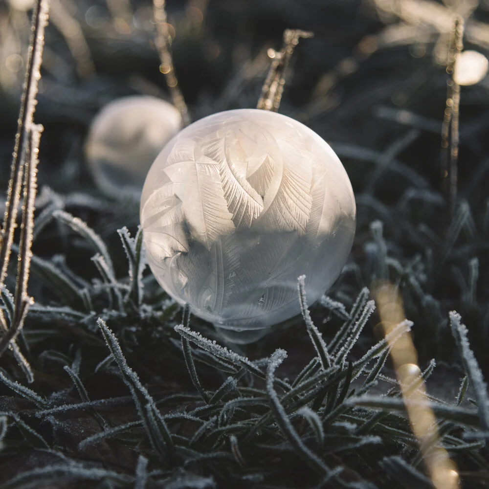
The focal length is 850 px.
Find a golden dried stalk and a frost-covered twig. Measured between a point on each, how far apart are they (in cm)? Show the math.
Golden dried stalk: at (279, 70), depth ≈ 23.0 cm
Frost-covered twig: at (451, 119), depth ≈ 23.5 cm
Gap in the image plane ≈ 4.9 cm
Depth gap = 23.5 - 23.0 = 0.5 cm
Total distance = √(gap in the image plane² + depth gap²) = √(4.9² + 0.5²) = 4.9 cm
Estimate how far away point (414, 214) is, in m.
0.292
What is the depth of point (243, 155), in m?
0.188
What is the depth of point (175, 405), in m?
0.200
